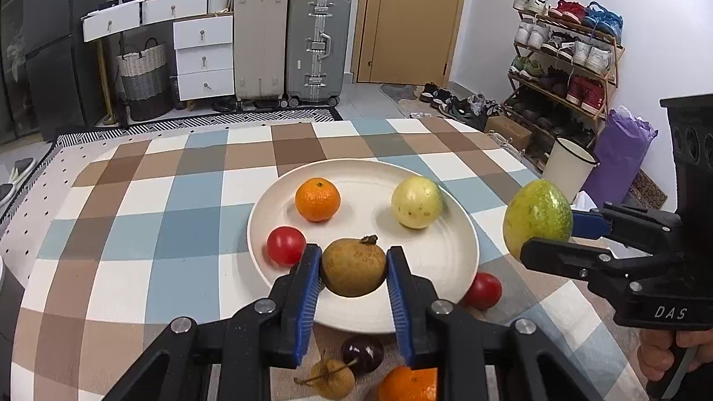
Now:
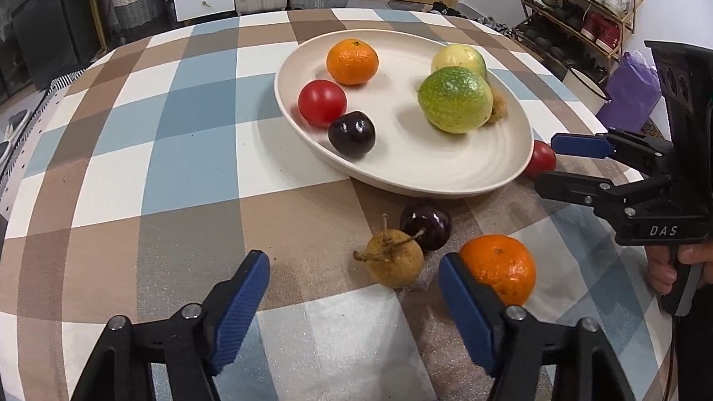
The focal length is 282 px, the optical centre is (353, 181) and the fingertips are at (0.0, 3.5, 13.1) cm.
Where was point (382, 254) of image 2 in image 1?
[320, 378]
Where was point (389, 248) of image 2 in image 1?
[325, 374]
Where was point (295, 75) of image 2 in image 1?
[268, 212]
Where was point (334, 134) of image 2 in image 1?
[294, 275]
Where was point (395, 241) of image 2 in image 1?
[329, 370]
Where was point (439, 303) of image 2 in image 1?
out of view
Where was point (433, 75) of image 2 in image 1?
[392, 210]
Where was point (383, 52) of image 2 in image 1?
[351, 181]
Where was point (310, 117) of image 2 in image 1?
[275, 258]
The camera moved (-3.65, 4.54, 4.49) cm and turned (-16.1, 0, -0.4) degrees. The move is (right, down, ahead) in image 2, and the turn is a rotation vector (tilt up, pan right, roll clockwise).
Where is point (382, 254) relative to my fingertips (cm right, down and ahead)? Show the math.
Match in image 1: (320, 378)
Lens distortion: too large to triangulate
Depth by eye ~ 13.4 cm
Right of the camera = (x - centre x) * depth / focal length = (382 - 353) * 13.4 / 282 = 1.4 cm
Down from the camera = (y - centre y) * depth / focal length = (254 - 181) * 13.4 / 282 = 3.5 cm
Offset = (right, down, depth) - fingertips = (1.4, 3.5, 13.4) - (0.0, 3.5, 13.1) = (1.4, 0.0, 0.3) cm
Would the fingertips close on that exact spot? yes
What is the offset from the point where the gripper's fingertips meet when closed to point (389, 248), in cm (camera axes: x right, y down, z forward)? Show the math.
Match in image 1: (325, 374)
Lens distortion: too large to triangulate
Depth by eye ~ 13.4 cm
Right of the camera = (x - centre x) * depth / focal length = (389 - 353) * 13.4 / 282 = 1.7 cm
Down from the camera = (y - centre y) * depth / focal length = (248 - 181) * 13.4 / 282 = 3.2 cm
Offset = (right, down, depth) - fingertips = (1.7, 3.2, 13.4) - (0.0, 3.5, 13.1) = (1.7, -0.3, 0.3) cm
Would the fingertips close on that exact spot? yes
